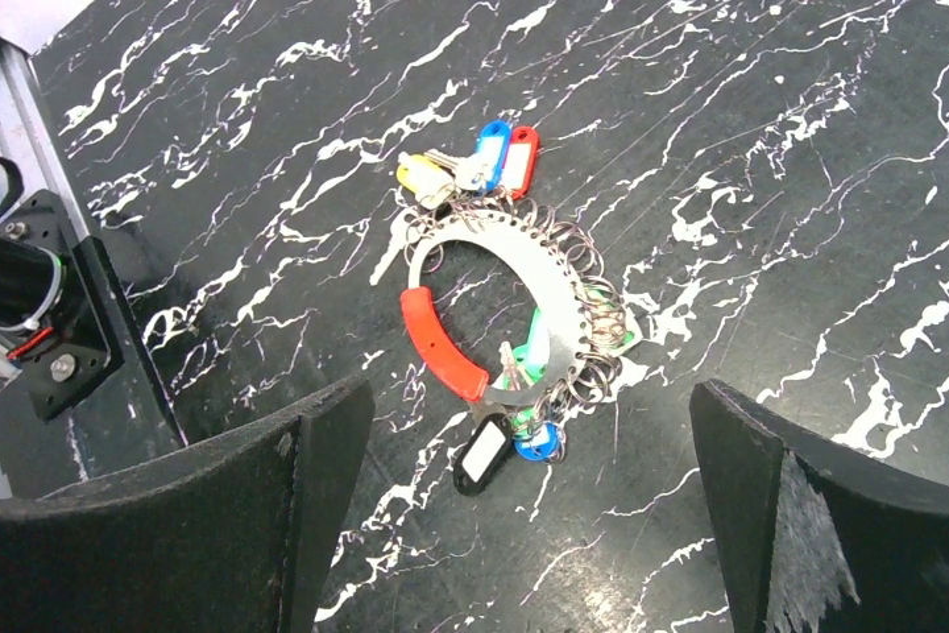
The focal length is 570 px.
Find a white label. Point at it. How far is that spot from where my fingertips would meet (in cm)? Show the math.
Where the fingertips would meet: at (528, 390), depth ≈ 14.9 cm
White label: at (489, 442), depth ≈ 29.5 cm
Forward = object depth - fingertip depth = 29.5 - 14.9 = 14.6 cm
Right of the fingertips ≈ -2.8 cm
Down from the fingertips ≈ 4.4 cm
Straight-line distance = sqrt(forward^2 + right^2 + down^2) = sqrt(14.6^2 + (-2.8)^2 + 4.4^2) = 15.5 cm
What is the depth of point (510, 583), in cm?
27.8
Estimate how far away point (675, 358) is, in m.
0.288
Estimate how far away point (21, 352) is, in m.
0.408
